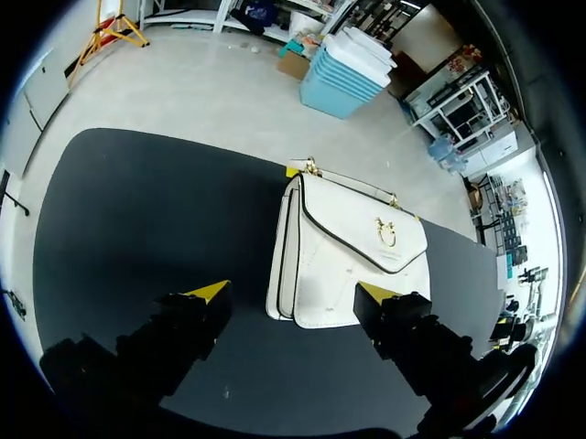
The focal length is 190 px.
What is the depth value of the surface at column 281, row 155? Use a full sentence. The camera's distance to the surface at column 281, row 155 comes out to 118.5 cm.
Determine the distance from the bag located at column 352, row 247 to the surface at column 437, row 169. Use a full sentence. The actual distance between the bag located at column 352, row 247 and the surface at column 437, row 169 is close to 353.9 cm.
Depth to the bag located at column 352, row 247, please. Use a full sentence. Measured from the camera, the bag located at column 352, row 247 is 15.5 cm away.
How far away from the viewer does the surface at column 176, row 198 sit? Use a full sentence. Judging by eye, the surface at column 176, row 198 is 16.7 cm from the camera.
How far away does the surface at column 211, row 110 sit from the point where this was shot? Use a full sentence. In this image, the depth of the surface at column 211, row 110 is roughly 105.9 cm.
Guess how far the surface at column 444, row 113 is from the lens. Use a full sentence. The surface at column 444, row 113 appears at a camera distance of 233.2 cm.
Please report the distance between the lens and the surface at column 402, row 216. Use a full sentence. The camera is separated from the surface at column 402, row 216 by 21.1 cm.
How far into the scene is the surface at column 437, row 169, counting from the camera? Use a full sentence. Judging by eye, the surface at column 437, row 169 is 258.3 cm from the camera.
